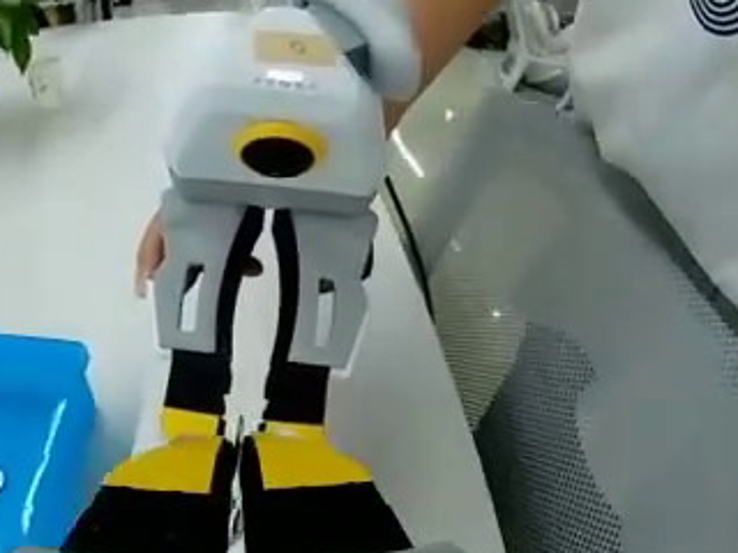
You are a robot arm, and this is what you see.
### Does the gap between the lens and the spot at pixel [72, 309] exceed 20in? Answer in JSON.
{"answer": false}

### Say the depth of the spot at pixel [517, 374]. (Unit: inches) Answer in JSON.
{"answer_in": 13.4}

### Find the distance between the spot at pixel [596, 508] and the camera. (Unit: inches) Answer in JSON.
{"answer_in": 9.2}

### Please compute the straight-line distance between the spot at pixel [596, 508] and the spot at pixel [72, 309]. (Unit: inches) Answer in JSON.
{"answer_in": 15.3}

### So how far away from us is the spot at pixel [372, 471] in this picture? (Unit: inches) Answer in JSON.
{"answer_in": 10.6}

